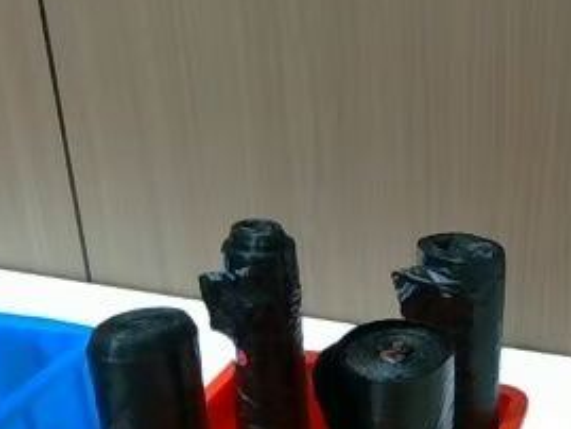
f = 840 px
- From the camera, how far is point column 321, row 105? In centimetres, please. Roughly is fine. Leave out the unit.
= 63
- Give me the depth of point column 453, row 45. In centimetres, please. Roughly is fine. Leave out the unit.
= 57
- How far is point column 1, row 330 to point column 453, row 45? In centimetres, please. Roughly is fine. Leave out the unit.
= 36
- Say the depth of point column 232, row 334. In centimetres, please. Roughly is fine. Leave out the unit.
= 47
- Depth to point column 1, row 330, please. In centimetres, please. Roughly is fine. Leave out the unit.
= 59
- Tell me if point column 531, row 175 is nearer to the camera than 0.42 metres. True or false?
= false
